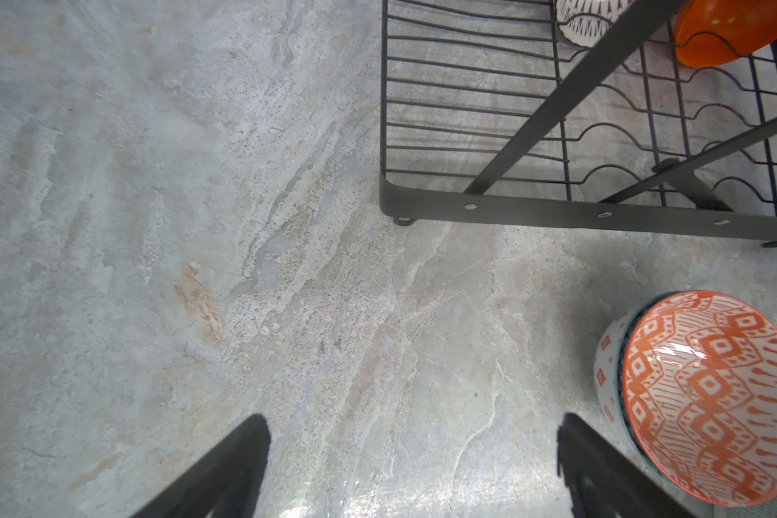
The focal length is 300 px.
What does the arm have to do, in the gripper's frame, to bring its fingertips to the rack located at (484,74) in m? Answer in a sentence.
The displacement from the fingertips to the rack located at (484,74) in the end-effector frame is 0.063 meters to the right, 0.103 meters up and 0.247 meters forward.
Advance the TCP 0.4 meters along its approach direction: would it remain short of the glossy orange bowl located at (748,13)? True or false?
false
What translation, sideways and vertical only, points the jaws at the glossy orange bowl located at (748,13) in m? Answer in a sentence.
Along its own axes, the gripper should go toward the glossy orange bowl located at (748,13) by 0.299 meters to the right and 0.149 meters up.
